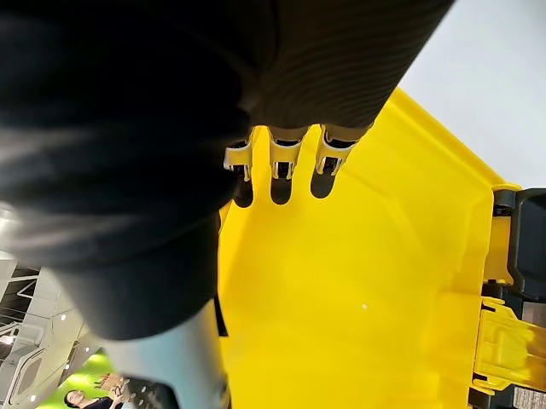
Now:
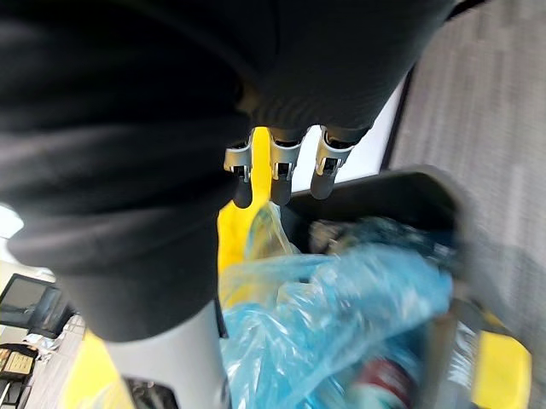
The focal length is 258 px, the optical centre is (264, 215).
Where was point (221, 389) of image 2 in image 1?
on the gripper
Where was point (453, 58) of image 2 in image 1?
out of view
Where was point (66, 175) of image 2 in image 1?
on the gripper
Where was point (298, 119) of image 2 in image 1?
on the gripper
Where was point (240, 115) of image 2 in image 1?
on the gripper
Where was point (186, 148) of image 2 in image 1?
on the gripper
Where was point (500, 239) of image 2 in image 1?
out of view
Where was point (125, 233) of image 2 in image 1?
on the gripper
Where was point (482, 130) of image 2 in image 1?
out of view
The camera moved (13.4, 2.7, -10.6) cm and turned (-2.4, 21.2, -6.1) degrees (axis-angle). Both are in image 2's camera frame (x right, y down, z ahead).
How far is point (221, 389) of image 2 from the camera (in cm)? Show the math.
In image 1: it moves with the camera, so can't triangulate
Depth ≈ 7.4 cm
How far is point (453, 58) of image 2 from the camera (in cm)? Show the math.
In image 1: out of view, so can't triangulate
Depth ≈ 79.6 cm
